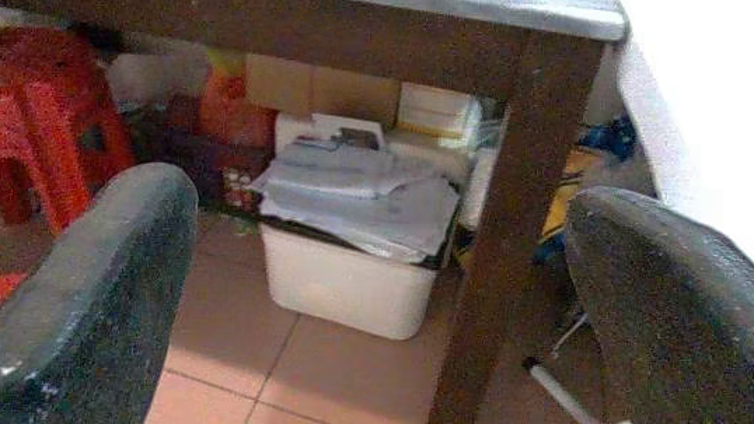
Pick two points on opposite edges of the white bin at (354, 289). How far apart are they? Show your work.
Real size: about 29.6 cm
Endpoints: (265, 264), (425, 309)
Apparent size = sqrt((425 - 265)^2 + (309 - 264)^2) = 166 px
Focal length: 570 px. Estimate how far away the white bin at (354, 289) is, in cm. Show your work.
Depth = focal length * real size / apparent size = 570 * 29.6 / 166 = 101.6 cm
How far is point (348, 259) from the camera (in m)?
0.95
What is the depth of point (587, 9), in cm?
44.4
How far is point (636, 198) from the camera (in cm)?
9.0
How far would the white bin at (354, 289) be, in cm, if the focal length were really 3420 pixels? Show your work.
Depth = focal length * real size / apparent size = 3420 * 29.6 / 166 = 609.8 cm
